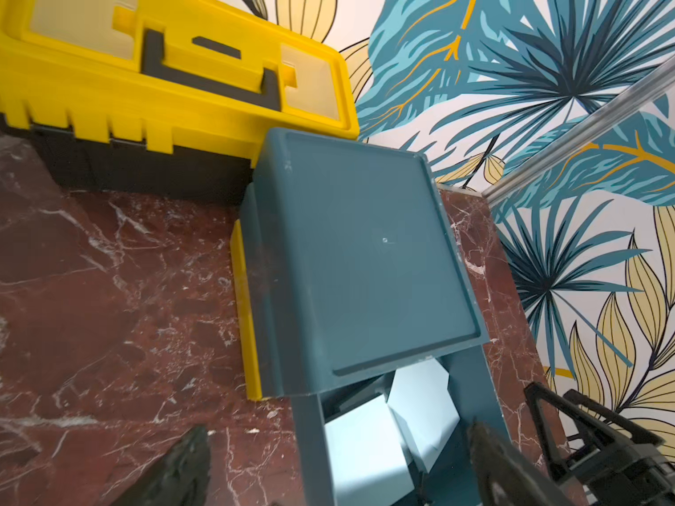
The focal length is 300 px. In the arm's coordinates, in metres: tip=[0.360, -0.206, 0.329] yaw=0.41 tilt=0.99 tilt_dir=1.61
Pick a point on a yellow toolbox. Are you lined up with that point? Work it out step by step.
Yellow toolbox: pixel (146, 91)
Going straight down, the gripper lands at: (208, 415)
Gap right in the picture ≈ -0.114 m
Gap up in the picture ≈ 0.247 m
Picture right, in the arm's axes = (cos(yaw), sin(yaw)) = (cos(0.41), sin(0.41)) = (0.917, 0.399)
Picture up, in the arm's axes = (-sin(yaw), cos(yaw)) = (-0.399, 0.917)
Move = gap right × picture right + gap up × picture up = -0.114 × (0.917, 0.399) + 0.247 × (-0.399, 0.917) = (-0.203, 0.181) m
New position = tip + move = (0.360, -0.206) + (-0.203, 0.181) = (0.157, -0.025) m
Distance to move = √((-0.203)² + 0.181²) = 0.272 m
Lined up (within 0.02 m)? 0.272 ≥ 0.02, so no
